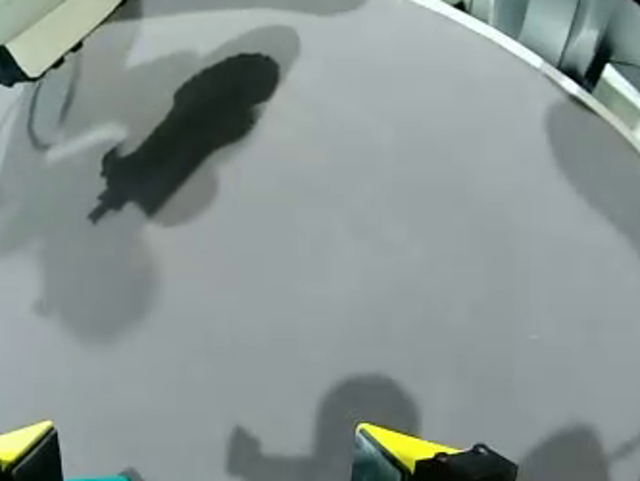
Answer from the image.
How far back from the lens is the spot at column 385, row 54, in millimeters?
I'd estimate 445 mm.
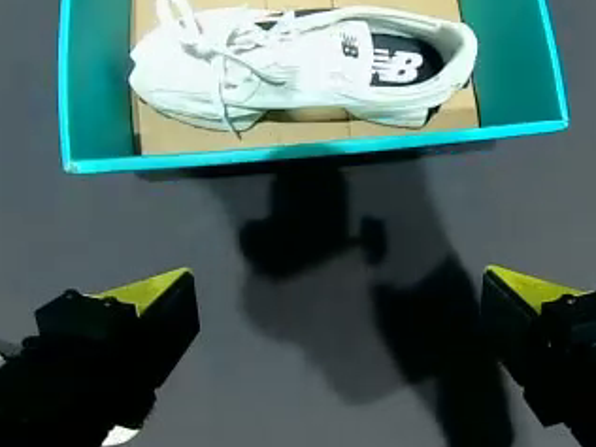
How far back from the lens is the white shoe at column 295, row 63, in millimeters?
I'd estimate 268 mm.
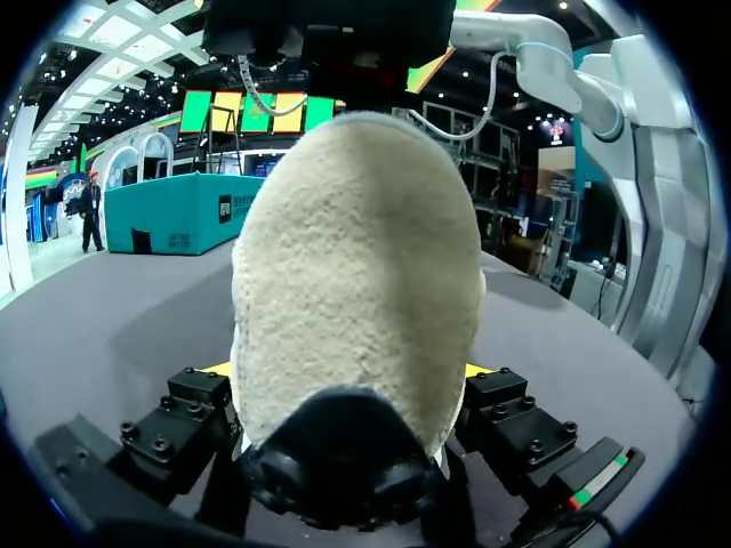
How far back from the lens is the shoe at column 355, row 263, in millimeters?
I'd estimate 54 mm.
